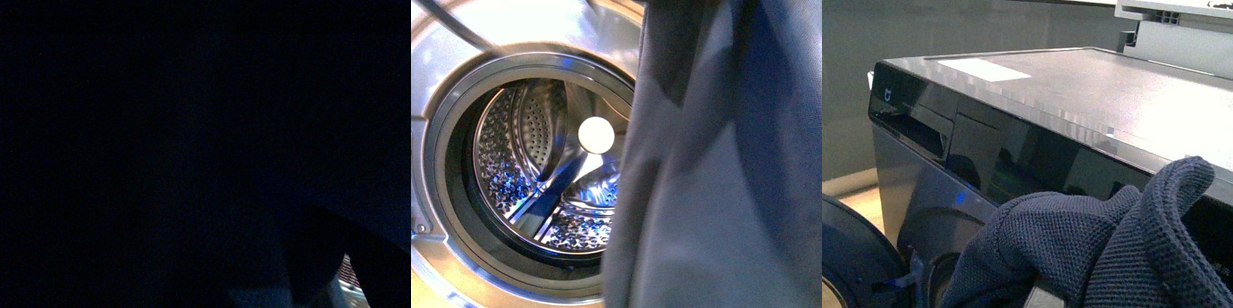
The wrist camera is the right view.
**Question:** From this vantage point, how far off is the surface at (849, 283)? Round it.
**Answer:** Maybe 53 cm.

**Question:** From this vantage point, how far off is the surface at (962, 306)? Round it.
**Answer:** Maybe 11 cm.

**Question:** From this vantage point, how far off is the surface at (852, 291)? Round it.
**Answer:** Maybe 53 cm.

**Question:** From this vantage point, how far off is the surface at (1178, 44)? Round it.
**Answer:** Maybe 74 cm.

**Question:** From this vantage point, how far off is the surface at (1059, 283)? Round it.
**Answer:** Maybe 7 cm.

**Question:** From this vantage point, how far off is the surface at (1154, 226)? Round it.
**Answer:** Maybe 6 cm.

